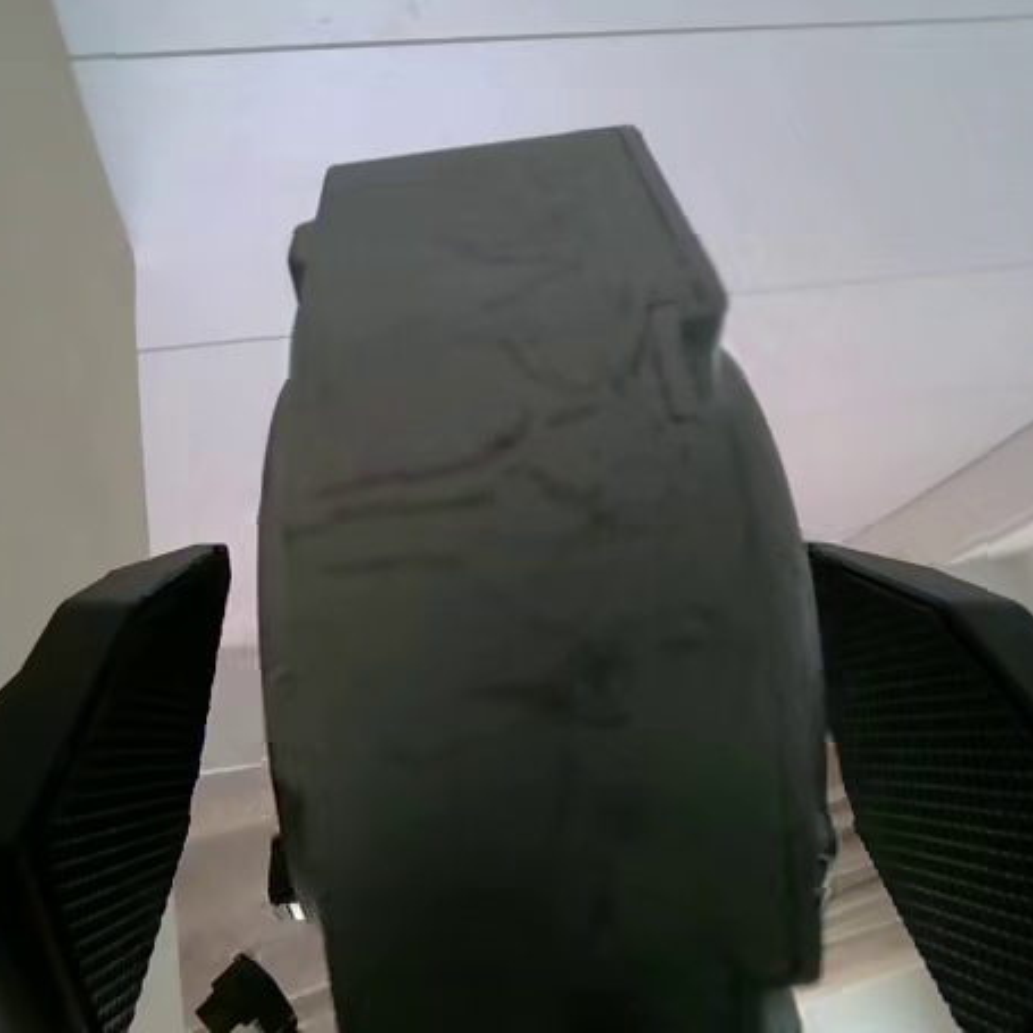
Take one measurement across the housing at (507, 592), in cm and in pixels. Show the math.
Physical size ≈ 4.4 cm
Edge pixels: (261, 610), (809, 571)
Size in the image = sqrt((809 - 261)^2 + (610 - 571)^2) = 549 px
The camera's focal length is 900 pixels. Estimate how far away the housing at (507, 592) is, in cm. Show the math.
Distance = focal length * physical size / size in the image = 900 * 4.4 / 549 = 7.2 cm
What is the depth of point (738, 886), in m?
0.061
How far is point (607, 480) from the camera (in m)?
0.072
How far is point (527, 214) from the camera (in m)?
0.095
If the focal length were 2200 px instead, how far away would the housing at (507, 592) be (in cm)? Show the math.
Distance = focal length * physical size / size in the image = 2200 * 4.4 / 549 = 17.6 cm
